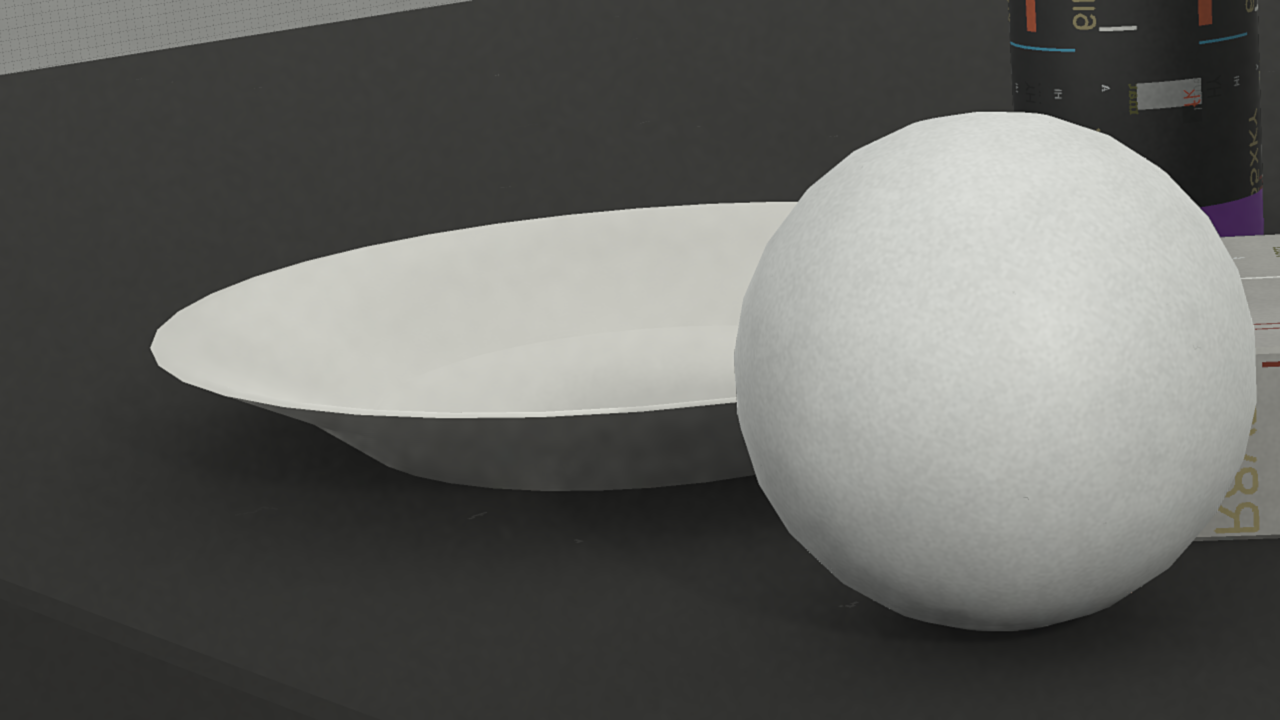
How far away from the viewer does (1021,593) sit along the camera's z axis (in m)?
0.334

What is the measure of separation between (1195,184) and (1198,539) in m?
0.175

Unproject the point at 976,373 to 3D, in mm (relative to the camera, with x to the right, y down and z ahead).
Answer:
(39, 2, 321)

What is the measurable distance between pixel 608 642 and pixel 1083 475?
7.4cm

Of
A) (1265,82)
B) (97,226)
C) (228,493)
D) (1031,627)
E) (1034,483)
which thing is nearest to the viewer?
(1034,483)

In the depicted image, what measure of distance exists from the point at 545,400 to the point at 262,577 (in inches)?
3.50

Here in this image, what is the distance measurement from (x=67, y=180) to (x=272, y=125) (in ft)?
0.326

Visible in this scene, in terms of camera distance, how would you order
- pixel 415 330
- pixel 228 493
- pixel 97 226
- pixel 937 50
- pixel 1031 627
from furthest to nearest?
pixel 937 50
pixel 97 226
pixel 415 330
pixel 228 493
pixel 1031 627

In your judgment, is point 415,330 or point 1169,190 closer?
point 1169,190

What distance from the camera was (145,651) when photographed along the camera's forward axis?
0.381m

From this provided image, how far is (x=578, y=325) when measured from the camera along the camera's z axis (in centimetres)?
53.2

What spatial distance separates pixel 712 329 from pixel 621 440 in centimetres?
11.3

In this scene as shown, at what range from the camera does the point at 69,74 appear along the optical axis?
108.6 cm

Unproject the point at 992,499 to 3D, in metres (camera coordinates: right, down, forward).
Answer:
(0.042, 0.016, 0.324)

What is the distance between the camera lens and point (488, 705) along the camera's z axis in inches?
13.53

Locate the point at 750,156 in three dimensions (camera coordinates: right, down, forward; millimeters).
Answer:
(30, -56, 752)

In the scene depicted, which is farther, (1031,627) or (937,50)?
(937,50)

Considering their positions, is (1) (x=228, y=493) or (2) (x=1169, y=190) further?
(1) (x=228, y=493)

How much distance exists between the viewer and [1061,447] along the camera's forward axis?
12.65 inches

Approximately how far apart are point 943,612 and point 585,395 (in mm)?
150

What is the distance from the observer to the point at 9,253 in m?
0.694

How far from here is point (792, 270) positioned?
338 mm

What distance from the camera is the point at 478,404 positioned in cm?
48.1
